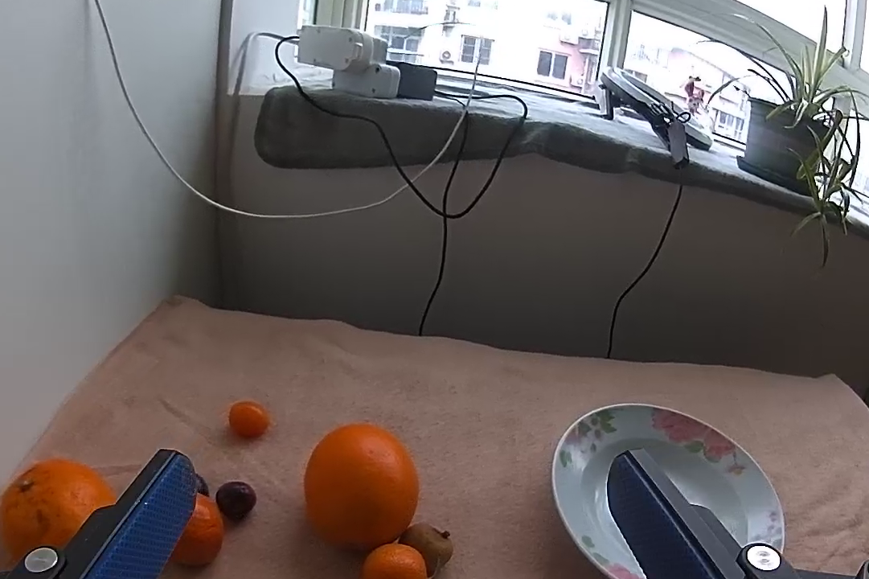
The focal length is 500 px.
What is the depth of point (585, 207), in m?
0.524
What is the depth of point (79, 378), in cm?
32.0
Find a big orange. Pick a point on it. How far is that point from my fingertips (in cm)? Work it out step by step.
Where the fingertips would meet: pixel (401, 439), depth ≈ 13.1 cm
Big orange: pixel (360, 478), depth ≈ 24.3 cm
Forward = object depth - fingertip depth = 24.3 - 13.1 = 11.2 cm
Right of the fingertips ≈ -2.1 cm
Down from the fingertips ≈ 5.1 cm
Straight-line distance = sqrt(forward^2 + right^2 + down^2) = sqrt(11.2^2 + (-2.1)^2 + 5.1^2) = 12.5 cm
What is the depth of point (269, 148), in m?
0.518
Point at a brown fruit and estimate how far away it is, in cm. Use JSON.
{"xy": [427, 539], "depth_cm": 24.8}
